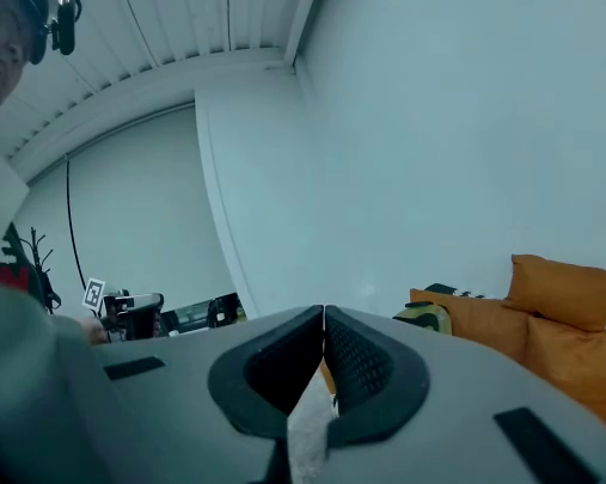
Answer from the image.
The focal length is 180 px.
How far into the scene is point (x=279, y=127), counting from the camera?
1.30 m.
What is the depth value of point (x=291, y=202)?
1.35 m.
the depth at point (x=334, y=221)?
1.43 m.
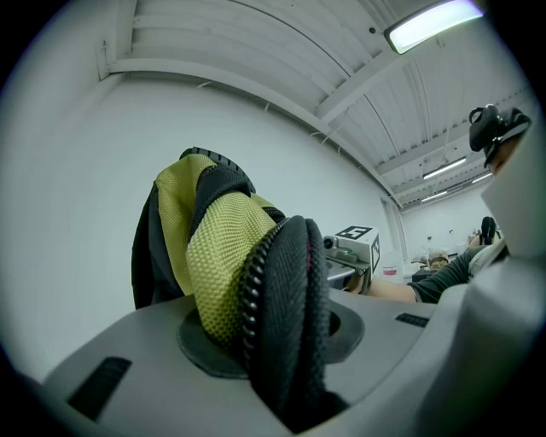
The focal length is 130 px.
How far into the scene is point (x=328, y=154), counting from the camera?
1.11 m.
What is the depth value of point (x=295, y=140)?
0.90 m.
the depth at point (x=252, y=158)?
0.65 m.
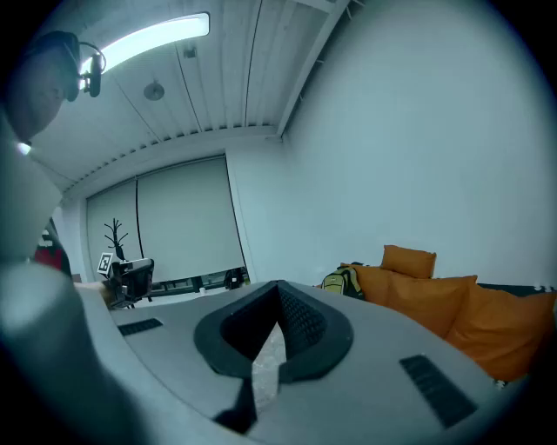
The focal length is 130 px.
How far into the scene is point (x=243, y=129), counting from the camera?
1.72 m.
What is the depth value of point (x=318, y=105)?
1.09 m.
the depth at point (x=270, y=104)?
1.42 m.
